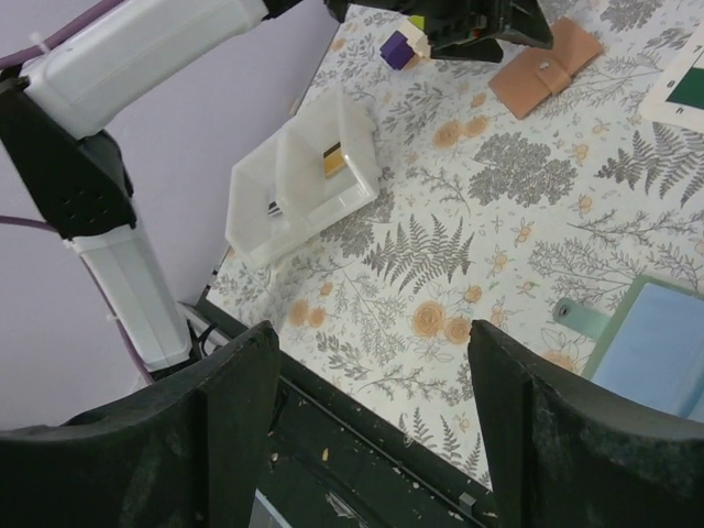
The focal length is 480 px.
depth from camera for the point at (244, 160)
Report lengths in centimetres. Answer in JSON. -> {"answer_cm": 76.5}
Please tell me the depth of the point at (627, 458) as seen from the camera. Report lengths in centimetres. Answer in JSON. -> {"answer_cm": 5.2}
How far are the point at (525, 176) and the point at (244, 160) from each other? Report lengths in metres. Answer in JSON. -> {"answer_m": 0.454}
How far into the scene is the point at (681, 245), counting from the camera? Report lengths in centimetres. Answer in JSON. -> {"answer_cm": 36.0}
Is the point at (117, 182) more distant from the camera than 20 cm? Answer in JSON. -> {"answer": true}
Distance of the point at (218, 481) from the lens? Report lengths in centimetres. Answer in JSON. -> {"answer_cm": 9.2}
